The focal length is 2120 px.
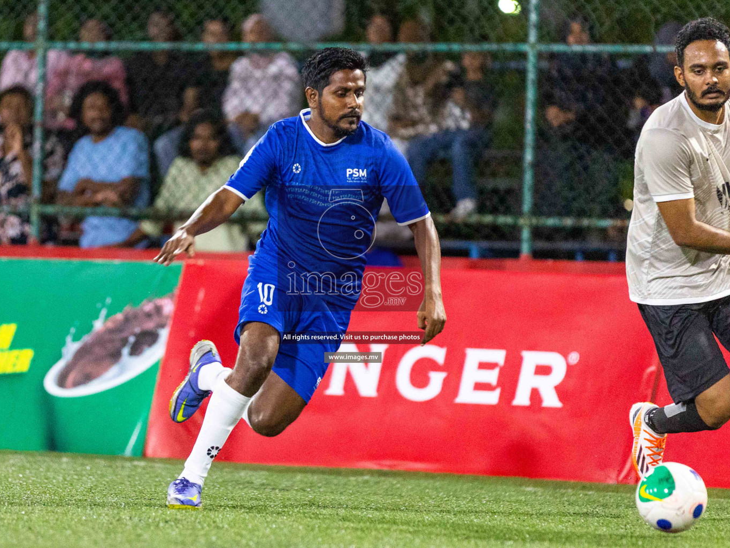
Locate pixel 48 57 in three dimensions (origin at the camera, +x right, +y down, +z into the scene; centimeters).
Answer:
(-251, -171, 1675)

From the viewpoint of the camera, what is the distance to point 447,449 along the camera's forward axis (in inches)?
509

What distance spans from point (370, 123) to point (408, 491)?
14.8ft

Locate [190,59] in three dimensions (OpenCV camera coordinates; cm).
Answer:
(-136, -168, 1651)

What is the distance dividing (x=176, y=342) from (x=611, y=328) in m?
2.81

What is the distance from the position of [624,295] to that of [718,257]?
3.13 metres

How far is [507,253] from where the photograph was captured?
15155 mm

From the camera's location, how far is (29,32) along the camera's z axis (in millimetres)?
17826

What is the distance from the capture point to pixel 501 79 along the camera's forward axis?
1531cm

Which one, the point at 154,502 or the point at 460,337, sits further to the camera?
the point at 460,337

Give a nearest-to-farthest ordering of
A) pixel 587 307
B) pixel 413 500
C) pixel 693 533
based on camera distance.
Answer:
pixel 693 533 → pixel 413 500 → pixel 587 307

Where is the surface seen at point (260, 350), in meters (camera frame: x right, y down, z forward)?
(-0.48, 0.35, 9.71)

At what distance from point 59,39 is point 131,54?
111 centimetres

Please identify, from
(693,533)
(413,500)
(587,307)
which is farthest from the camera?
(587,307)

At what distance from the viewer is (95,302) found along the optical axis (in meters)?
14.1

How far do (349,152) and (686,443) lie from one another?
3424 millimetres

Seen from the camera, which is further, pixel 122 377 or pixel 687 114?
pixel 122 377

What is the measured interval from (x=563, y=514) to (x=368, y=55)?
5862 mm

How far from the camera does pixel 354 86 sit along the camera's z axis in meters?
9.95

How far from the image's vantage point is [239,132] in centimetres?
1607

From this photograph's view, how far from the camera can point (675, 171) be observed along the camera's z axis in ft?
31.2

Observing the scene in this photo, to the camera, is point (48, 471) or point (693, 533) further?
point (48, 471)

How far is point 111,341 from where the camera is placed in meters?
13.8
